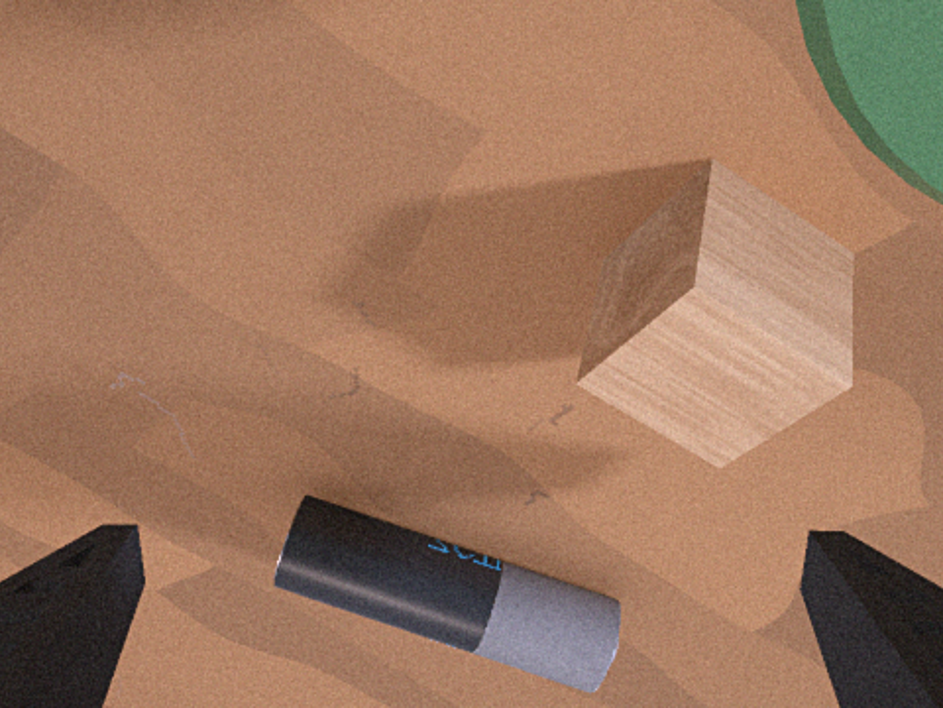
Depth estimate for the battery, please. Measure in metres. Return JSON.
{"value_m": 0.159}

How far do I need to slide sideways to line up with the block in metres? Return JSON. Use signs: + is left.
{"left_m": -0.022}

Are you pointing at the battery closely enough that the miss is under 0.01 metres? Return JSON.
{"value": false}

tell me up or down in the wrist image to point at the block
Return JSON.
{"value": "up"}

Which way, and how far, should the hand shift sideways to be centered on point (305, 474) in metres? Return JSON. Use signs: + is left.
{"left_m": 0.025}

